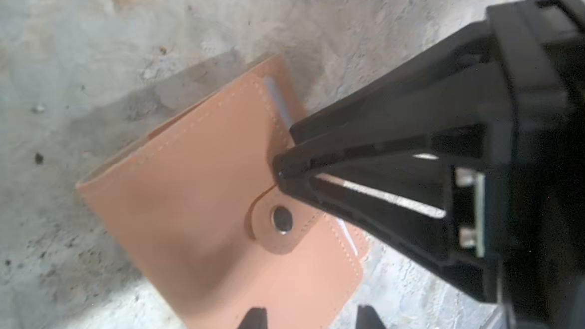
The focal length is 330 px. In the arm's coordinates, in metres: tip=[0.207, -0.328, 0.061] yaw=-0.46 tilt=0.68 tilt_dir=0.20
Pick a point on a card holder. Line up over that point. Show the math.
Card holder: pixel (206, 208)
Spot straight below the gripper: (254, 271)
Gap right in the image ≈ -0.017 m
Gap up in the image ≈ 0.025 m
Image right, in the arm's axes = (cos(yaw), sin(yaw)) = (cos(-0.46), sin(-0.46)) = (0.896, -0.444)
Image up, in the arm's axes = (-sin(yaw), cos(yaw)) = (0.444, 0.896)
Move = gap right × image right + gap up × image up = -0.017 × (0.896, -0.444) + 0.025 × (0.444, 0.896) = (-0.004, 0.030) m
Goal = tip + move = (0.207, -0.328) + (-0.004, 0.030) = (0.203, -0.298) m
Length of the move = √((-0.004)² + 0.030²) = 0.030 m
Lined up to begin with (within 0.02 m)? 0.030 ≥ 0.02, so no
